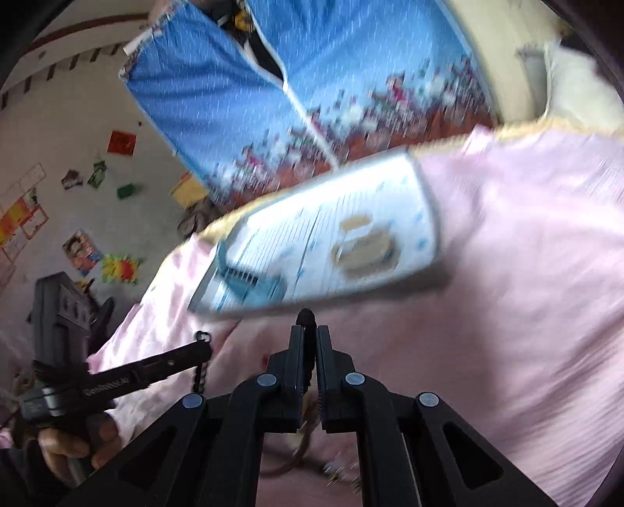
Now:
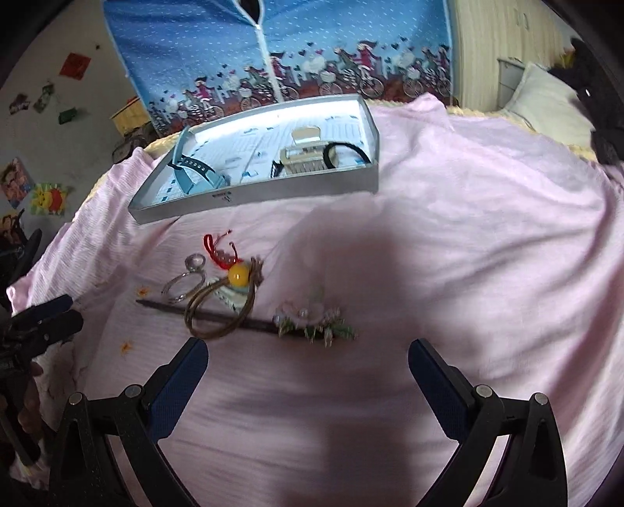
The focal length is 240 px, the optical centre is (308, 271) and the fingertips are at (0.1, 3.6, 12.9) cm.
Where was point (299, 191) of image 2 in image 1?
[360, 299]
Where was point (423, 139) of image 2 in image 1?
[486, 200]
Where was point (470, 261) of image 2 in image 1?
[550, 376]
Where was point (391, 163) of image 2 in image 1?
[457, 240]
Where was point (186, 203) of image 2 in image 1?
[242, 313]
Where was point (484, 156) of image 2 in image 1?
[553, 204]
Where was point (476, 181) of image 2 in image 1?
[552, 247]
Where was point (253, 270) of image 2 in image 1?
[310, 410]
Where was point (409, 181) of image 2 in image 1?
[480, 267]
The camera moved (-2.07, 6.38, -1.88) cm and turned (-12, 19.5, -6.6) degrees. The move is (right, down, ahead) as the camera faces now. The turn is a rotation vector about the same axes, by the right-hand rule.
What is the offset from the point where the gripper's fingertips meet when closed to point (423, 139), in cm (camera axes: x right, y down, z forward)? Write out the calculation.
Match in image 1: (486, 200)
Lens distortion: too large to triangulate
Estimated depth ≈ 22.5 cm
Right of the camera ≈ 13.4 cm
Down from the camera ≈ -15.5 cm
Offset = (right, down, depth) - fingertips = (13.4, -15.5, 22.5) - (0.1, 3.6, 12.9) = (13.3, -19.1, 9.6) cm
Is that point where the fingertips would close? no
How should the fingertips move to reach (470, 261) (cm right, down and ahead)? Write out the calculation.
Match in image 1: (550, 376)
Lens distortion: too large to triangulate
Estimated depth ≈ 15.2 cm
Right of the camera ≈ 12.3 cm
Down from the camera ≈ -0.8 cm
Offset = (right, down, depth) - fingertips = (12.3, -0.8, 15.2) - (0.1, 3.6, 12.9) = (12.2, -4.4, 2.3) cm
Is that point where the fingertips would close? no
